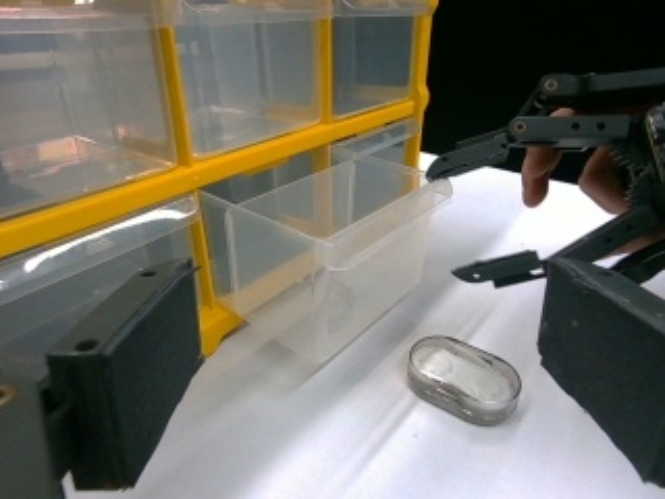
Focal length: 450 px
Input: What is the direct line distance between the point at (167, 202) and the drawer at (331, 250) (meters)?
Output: My estimate is 0.097 meters.
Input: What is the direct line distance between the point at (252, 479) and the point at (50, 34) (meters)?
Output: My estimate is 0.214 meters.
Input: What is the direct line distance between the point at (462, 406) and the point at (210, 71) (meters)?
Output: My estimate is 0.228 meters.
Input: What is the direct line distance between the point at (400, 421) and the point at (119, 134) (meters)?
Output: My estimate is 0.206 meters.
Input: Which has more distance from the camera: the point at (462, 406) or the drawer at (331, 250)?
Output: Farther: the point at (462, 406)
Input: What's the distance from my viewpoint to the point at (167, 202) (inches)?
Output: It's 9.4 inches away.
